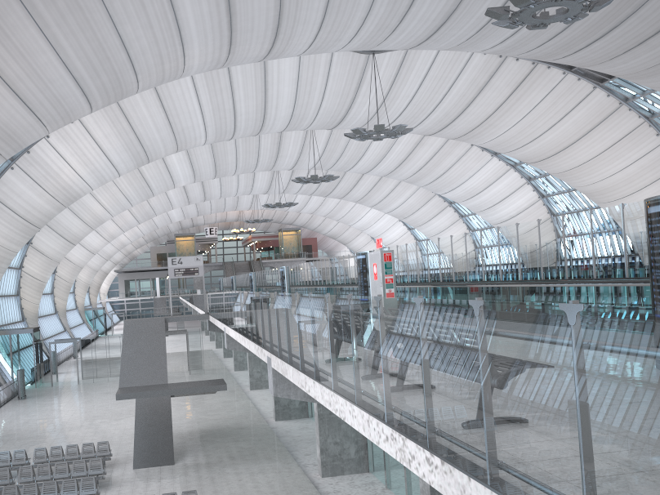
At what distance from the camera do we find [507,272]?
56.8 ft

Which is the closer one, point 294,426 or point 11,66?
point 11,66

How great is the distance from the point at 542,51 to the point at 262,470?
2444 cm

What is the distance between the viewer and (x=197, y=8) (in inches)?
1044

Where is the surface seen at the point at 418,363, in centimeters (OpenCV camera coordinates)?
(62, 82, 512)

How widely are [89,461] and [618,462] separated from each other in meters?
22.7

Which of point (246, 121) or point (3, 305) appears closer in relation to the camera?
point (246, 121)

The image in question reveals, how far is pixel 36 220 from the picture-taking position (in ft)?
147

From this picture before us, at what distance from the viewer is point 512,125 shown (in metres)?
50.5

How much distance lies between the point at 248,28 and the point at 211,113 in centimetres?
1638

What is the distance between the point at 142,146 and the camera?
44951 millimetres

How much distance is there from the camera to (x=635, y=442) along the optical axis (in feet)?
9.12

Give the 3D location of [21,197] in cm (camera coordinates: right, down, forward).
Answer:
(-1824, -297, 4223)

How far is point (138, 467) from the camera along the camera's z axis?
24865mm

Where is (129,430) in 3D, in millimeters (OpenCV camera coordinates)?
(-8912, 8150, 31649)

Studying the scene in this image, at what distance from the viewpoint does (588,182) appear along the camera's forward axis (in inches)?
2147

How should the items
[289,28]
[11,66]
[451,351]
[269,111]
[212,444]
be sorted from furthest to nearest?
1. [269,111]
2. [289,28]
3. [212,444]
4. [11,66]
5. [451,351]

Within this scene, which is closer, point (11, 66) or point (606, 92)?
point (11, 66)

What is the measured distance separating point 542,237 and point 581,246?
145 cm

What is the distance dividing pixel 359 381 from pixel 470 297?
9458 millimetres

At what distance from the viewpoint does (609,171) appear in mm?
52498

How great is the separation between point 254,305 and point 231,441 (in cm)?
1553

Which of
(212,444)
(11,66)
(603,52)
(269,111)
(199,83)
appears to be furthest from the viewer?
(269,111)
